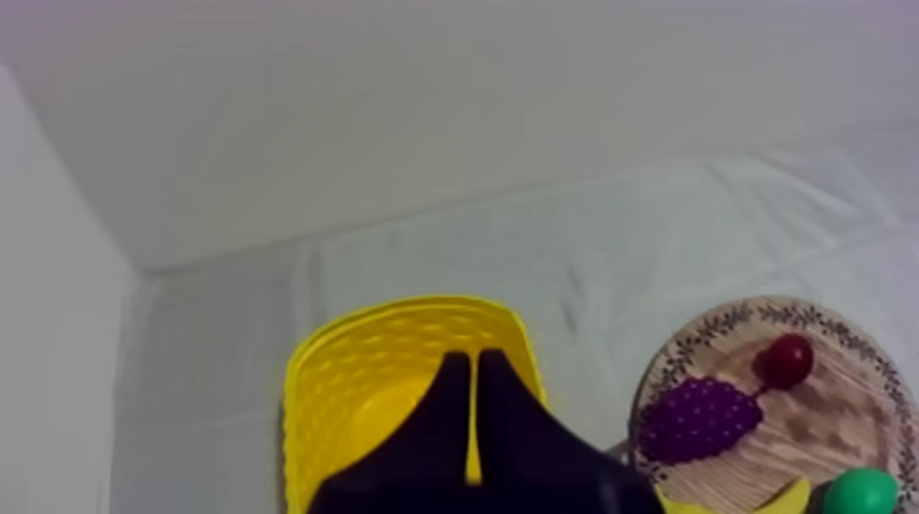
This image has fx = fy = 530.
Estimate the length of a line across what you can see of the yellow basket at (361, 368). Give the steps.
True span: about 20.1 cm
Opposite edges: (285, 432), (521, 324)
Apparent span = sqrt((521 - 285)^2 + (432 - 324)^2) = 260 px
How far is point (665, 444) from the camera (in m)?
0.397
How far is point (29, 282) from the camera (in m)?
0.402
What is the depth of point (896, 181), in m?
0.619
